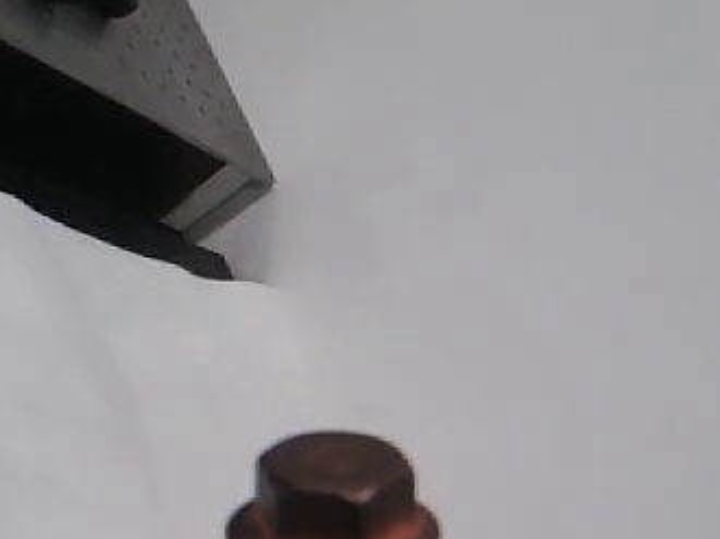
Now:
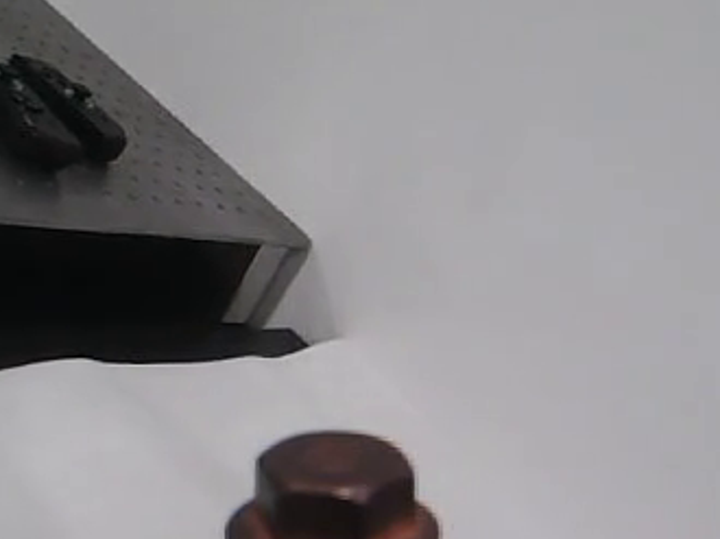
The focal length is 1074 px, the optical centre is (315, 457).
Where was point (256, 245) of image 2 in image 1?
[221, 162]
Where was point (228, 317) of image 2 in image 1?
[167, 219]
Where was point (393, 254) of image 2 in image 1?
[348, 226]
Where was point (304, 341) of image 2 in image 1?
[231, 273]
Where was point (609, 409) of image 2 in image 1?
[488, 449]
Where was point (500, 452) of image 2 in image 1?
hidden
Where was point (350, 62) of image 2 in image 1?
[378, 26]
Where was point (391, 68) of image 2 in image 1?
[414, 49]
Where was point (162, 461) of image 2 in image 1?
[56, 331]
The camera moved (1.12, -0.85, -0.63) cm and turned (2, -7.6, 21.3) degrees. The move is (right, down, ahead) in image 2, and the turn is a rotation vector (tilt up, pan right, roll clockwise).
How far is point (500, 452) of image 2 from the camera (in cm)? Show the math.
Same point in image 1: hidden, so can't triangulate
Depth by eye ≈ 79.1 cm
